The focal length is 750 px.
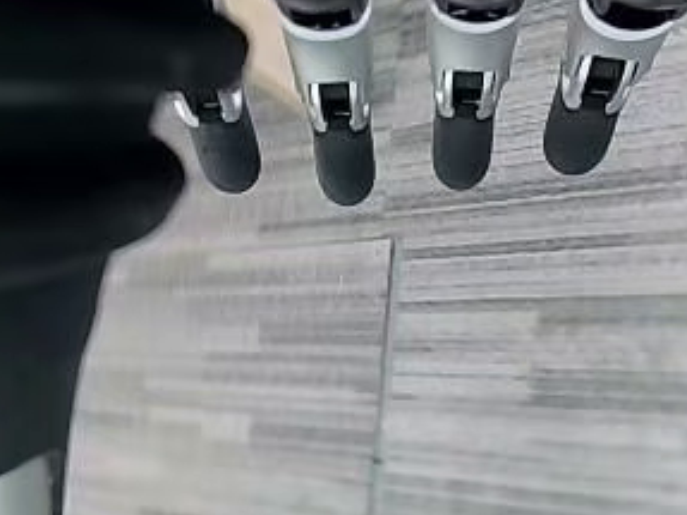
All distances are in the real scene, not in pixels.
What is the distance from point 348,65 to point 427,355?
574mm

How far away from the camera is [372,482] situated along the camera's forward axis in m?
0.708

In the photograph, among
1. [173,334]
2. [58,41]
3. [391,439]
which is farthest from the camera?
[173,334]

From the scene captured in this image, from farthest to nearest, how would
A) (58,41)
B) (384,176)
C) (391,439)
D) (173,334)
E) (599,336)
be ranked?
(173,334) → (384,176) → (391,439) → (599,336) → (58,41)

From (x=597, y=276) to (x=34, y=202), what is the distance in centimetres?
62.3

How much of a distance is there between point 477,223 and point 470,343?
11.0 cm

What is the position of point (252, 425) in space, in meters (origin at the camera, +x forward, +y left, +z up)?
(0.801, 0.099, -0.182)

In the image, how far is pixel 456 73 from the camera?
0.164 metres

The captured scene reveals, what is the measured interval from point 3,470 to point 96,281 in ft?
0.073

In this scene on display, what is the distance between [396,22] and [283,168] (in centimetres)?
18.9

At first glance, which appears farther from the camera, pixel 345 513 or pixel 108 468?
pixel 108 468

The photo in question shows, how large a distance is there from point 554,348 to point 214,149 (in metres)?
0.512

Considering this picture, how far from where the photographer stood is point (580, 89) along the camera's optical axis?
170 millimetres

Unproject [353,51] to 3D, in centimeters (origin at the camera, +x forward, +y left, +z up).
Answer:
(15.0, -0.2, 3.9)

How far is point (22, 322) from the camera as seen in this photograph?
68 millimetres

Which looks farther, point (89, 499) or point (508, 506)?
point (89, 499)

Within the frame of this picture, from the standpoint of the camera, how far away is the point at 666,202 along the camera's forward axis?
62.0cm

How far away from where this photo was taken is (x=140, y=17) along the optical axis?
0.062 metres

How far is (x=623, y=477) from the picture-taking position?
59.1cm

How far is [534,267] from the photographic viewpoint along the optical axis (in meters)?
0.669

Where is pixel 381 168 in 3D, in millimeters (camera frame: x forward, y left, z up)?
(777, -38, 87)

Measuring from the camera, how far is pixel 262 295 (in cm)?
83.3
